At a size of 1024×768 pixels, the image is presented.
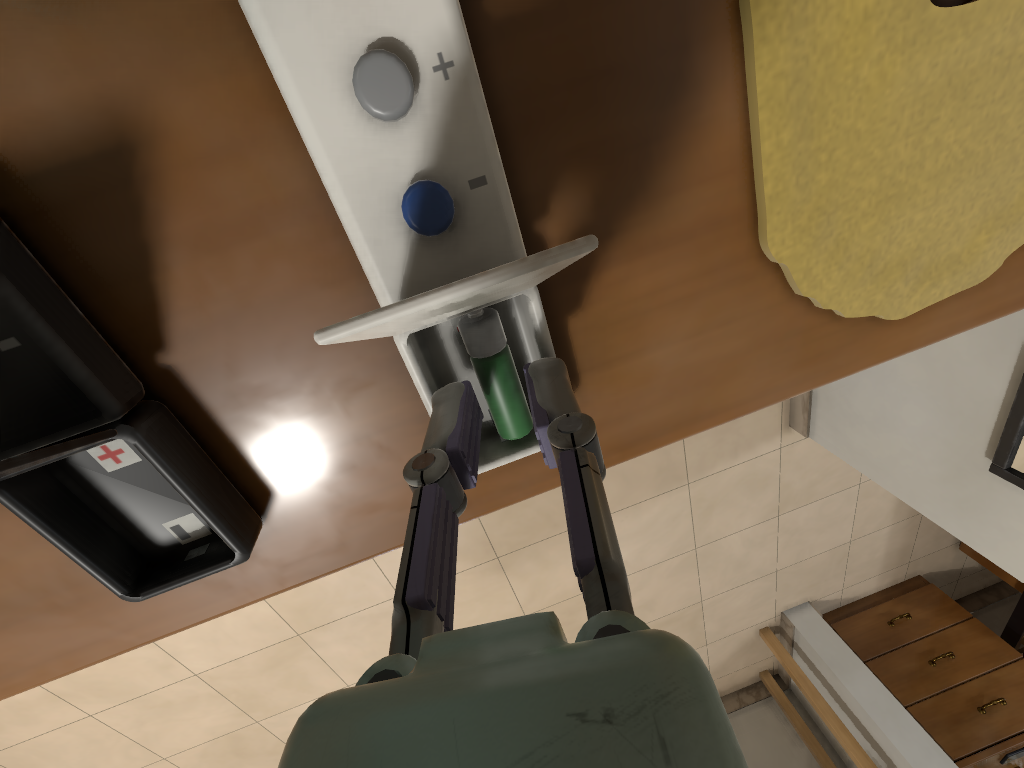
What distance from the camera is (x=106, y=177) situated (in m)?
0.115

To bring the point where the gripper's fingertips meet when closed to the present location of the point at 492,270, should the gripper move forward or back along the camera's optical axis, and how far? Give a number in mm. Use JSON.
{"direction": "back", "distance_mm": 64}

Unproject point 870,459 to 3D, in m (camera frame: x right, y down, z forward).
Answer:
(0.928, 0.195, 1.105)

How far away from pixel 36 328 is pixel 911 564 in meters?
2.771

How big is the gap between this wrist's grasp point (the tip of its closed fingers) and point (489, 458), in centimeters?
3.8

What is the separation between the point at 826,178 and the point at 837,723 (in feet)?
7.305

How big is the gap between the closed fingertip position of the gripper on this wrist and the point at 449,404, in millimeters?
17

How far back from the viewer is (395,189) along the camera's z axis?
4.47 inches

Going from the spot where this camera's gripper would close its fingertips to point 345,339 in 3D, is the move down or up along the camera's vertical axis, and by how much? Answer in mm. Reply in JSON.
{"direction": "up", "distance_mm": 18}

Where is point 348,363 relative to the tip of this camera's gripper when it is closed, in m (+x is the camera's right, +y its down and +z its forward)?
(-0.056, -0.018, 0.023)

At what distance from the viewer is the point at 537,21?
0.119m

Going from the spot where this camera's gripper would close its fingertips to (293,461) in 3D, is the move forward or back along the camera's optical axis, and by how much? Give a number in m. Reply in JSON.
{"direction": "forward", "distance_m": 0.035}

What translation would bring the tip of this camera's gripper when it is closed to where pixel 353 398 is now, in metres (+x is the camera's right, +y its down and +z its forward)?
(-0.056, -0.005, 0.029)

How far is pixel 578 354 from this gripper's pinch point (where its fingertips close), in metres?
0.054

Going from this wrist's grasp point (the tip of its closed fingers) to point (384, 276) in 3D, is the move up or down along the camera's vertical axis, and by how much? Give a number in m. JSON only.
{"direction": "up", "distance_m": 0.041}

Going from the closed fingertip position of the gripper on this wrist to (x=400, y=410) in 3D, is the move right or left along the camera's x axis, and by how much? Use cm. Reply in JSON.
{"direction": "left", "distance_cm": 4.0}

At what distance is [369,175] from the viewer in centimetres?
11.1

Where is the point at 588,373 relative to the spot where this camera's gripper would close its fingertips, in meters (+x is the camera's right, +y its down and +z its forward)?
(0.034, -0.015, 0.045)

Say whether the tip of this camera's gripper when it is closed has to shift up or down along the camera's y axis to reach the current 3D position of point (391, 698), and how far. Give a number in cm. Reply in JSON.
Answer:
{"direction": "down", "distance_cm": 2.9}

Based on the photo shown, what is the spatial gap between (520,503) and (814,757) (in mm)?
1844
